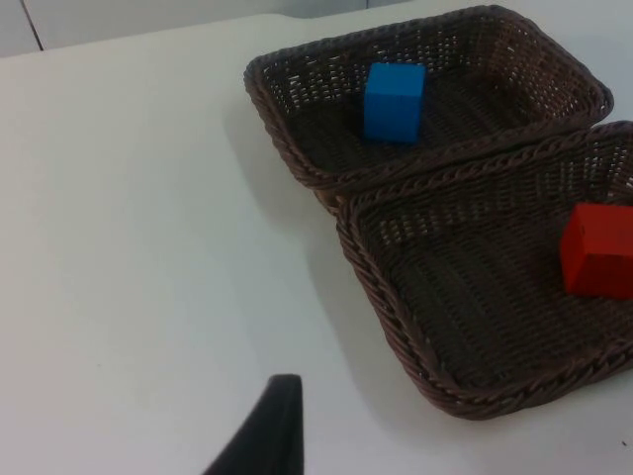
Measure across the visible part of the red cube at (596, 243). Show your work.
Real size ≈ 6.7 cm
Edge pixels: (596, 205), (596, 295)
Size in the image = 295 - 205 = 90 px
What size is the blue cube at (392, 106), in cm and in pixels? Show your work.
Real size ≈ 6.8 cm
Edge pixels: (389, 141), (396, 64)
Size in the image = sqrt((396 - 389)^2 + (141 - 64)^2) = 77 px
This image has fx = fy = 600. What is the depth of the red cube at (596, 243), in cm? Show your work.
Distance from the camera = focal length * real size / size in the image = 600 * 6.7 / 90 = 44.7 cm
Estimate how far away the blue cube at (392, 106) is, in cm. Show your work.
Distance from the camera = focal length * real size / size in the image = 600 * 6.8 / 77 = 53.0 cm
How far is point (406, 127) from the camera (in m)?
0.548
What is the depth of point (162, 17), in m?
0.713
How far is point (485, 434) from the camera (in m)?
0.405
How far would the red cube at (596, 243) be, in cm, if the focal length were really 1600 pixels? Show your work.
Distance from the camera = focal length * real size / size in the image = 1600 * 6.7 / 90 = 119.1 cm
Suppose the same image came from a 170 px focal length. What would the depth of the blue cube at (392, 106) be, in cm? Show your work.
Distance from the camera = focal length * real size / size in the image = 170 * 6.8 / 77 = 15.0 cm
